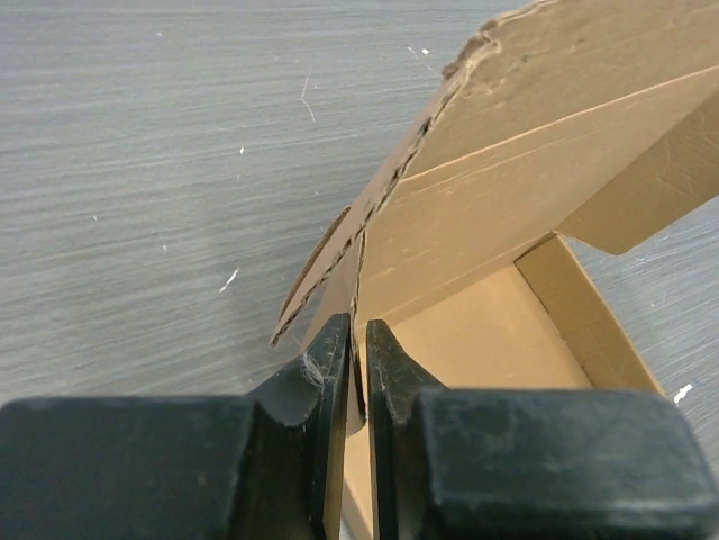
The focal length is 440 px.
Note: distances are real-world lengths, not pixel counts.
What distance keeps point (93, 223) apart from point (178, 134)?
10.5 cm

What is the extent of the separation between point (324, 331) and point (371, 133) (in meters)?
0.35

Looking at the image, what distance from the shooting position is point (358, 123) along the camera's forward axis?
44.2cm

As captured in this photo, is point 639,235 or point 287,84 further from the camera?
point 287,84

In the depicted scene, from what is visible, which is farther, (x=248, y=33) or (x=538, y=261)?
(x=248, y=33)

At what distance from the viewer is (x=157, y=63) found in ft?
1.31

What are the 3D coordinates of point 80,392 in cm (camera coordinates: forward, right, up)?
(29.2, -18.8, -8.0)

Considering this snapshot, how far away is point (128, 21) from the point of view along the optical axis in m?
0.41

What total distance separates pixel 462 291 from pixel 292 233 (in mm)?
161

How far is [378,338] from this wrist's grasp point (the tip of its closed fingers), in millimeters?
31

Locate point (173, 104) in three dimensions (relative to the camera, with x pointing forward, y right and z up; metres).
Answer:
(0.390, -0.167, 0.150)

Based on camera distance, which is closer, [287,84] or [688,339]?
[287,84]

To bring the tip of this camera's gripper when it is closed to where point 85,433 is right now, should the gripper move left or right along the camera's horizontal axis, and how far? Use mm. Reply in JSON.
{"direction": "left", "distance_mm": 19}

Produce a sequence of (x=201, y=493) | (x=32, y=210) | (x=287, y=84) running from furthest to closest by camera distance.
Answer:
(x=287, y=84) → (x=32, y=210) → (x=201, y=493)

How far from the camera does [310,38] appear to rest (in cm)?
46.5

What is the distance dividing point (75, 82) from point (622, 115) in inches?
16.21

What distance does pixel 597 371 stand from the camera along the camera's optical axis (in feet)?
1.29

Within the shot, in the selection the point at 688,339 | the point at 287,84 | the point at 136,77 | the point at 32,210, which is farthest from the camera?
the point at 688,339

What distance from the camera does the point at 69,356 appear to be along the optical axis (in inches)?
11.71

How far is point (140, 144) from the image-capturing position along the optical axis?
0.37 m

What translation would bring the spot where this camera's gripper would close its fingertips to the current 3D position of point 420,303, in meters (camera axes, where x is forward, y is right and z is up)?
(0.200, 0.050, -0.008)

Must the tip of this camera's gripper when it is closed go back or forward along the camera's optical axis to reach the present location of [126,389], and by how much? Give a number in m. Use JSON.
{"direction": "forward", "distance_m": 0.151}

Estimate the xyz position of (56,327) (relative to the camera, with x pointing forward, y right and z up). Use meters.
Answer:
(0.301, -0.210, -0.039)

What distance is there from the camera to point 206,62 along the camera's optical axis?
417 mm

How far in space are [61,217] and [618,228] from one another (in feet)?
1.39

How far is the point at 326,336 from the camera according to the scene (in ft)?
0.40

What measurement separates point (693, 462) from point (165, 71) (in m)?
0.47
